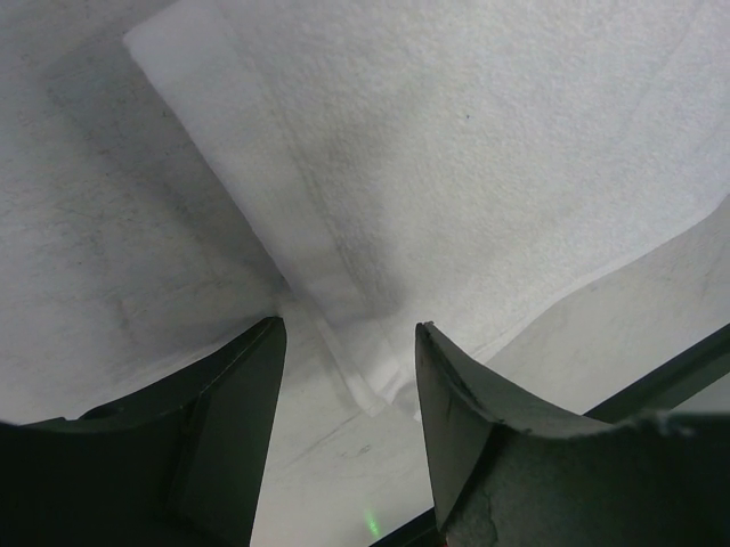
Compute the depth of the spot at pixel (702, 228) in camera coordinates. Report lengths in mm. Tell me briefly. Depth: 243 millimeters.
between the spot at pixel (120, 96) and the spot at pixel (645, 165) which is further from camera
Tell me briefly. That's the spot at pixel (645, 165).
Is the spot at pixel (211, 32) less than 40 millimeters from the camera? No
